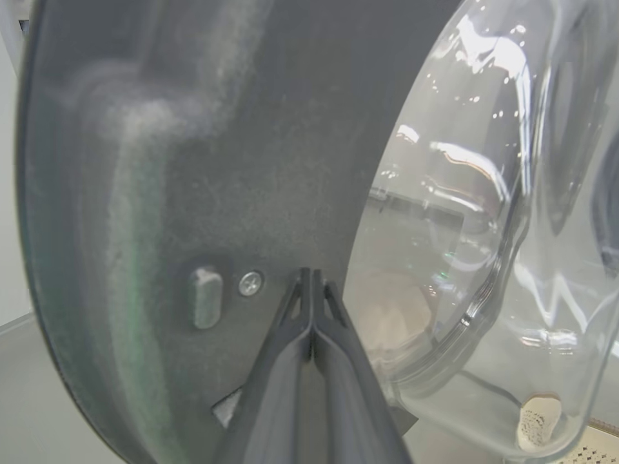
Prompt: Camera-to-point column 62, row 415 range (centimetres)?
Response: 51

Prompt: Camera-to-point column 37, row 403 range (centimetres)?
Response: 53

Prompt: Camera-to-point column 13, row 428 range (centimetres)?
Response: 49

Prompt: Camera-to-point column 23, row 402 range (centimetres)?
Response: 53

Prompt: If you measured straight from point column 13, row 428 to point column 62, row 415 with a ruler, what would you get (centimetres)?
Response: 7

